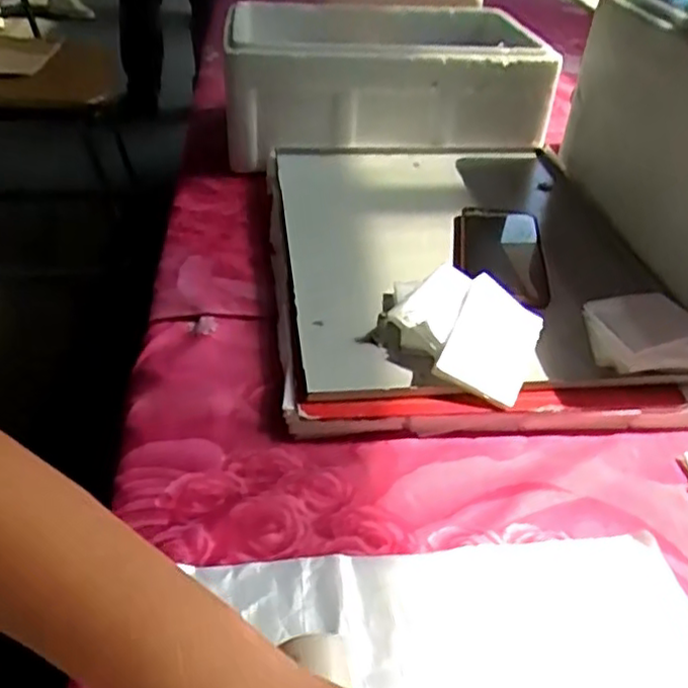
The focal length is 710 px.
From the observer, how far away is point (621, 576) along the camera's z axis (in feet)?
1.43

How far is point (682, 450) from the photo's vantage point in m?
0.53

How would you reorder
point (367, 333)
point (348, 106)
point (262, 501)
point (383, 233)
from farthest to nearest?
1. point (348, 106)
2. point (383, 233)
3. point (367, 333)
4. point (262, 501)

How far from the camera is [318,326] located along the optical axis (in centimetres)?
58.6

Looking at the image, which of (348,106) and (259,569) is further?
(348,106)

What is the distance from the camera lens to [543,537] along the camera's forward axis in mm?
460

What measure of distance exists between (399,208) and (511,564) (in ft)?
1.33

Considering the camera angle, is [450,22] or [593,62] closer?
[593,62]

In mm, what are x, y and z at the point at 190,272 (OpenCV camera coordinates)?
(-155, -72, 711)

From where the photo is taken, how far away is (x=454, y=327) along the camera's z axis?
1.741 feet

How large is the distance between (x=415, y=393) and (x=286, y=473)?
0.11m

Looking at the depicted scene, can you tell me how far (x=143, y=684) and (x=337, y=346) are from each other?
362 mm

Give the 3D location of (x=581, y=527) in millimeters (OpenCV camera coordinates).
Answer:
(158, 122, 470)

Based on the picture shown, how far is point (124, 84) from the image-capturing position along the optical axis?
8.377 feet

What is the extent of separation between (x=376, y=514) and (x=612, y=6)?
21.82 inches

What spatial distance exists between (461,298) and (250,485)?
21.2 cm

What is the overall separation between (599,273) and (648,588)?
399mm

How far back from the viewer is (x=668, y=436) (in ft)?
1.76

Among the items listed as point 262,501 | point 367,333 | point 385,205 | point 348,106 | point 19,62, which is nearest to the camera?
point 262,501

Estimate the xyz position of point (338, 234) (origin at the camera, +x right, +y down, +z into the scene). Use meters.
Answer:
(-0.006, -0.125, 0.799)

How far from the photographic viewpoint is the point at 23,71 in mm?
1487

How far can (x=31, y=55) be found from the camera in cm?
152.6

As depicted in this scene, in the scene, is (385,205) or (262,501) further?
(385,205)
